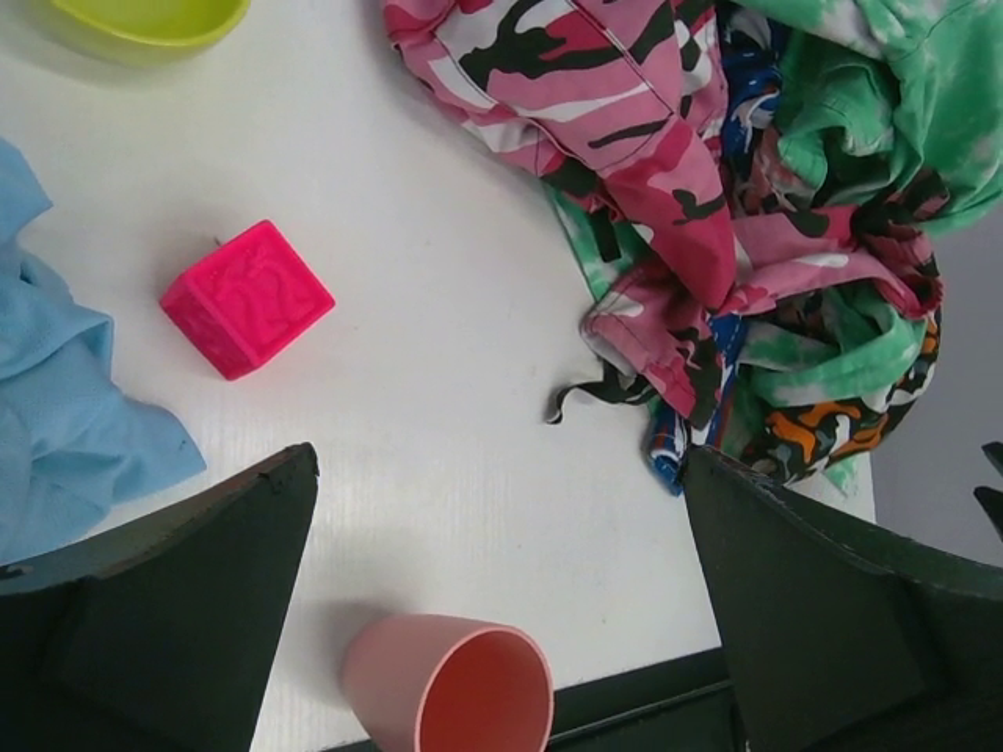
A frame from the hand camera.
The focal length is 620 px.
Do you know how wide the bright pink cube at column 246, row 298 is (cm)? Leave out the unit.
6.9
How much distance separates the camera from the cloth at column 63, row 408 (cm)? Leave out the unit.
22.9
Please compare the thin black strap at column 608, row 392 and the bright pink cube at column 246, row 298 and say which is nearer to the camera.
bright pink cube
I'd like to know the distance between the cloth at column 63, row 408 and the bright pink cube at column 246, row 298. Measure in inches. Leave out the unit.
3.3
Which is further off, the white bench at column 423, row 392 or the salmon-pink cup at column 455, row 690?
white bench
